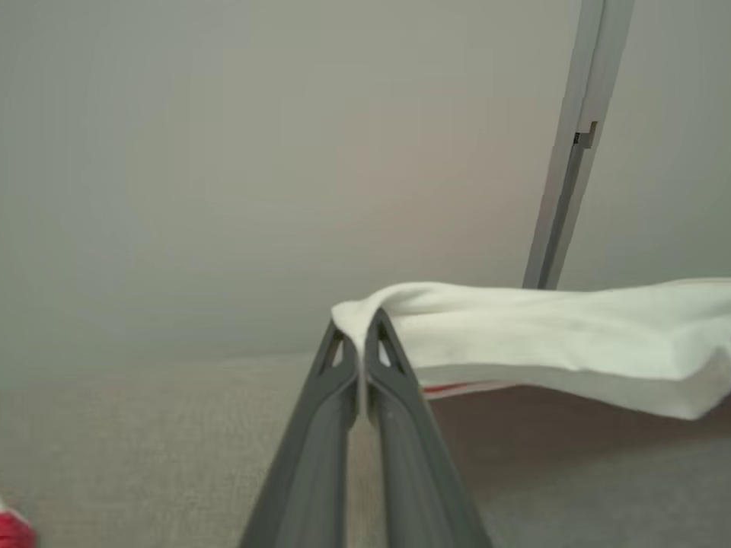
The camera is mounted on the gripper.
Report the depth value at the surface at (199,294).
(A) 0.25 m (B) 1.01 m (C) 0.50 m (D) 2.02 m
Answer: (C)
Not the pixel distance, the real one: how far is the surface at (220,320) from the surface at (222,295) in m? A rough figure will do.
Answer: 0.04 m
Does the surface at (13,210) fall at a range of less than 1.1 m from the camera?
(A) No (B) Yes
Answer: (B)
Quick one: depth of the surface at (131,527)?
(A) 0.27 m (B) 0.19 m
Answer: (B)
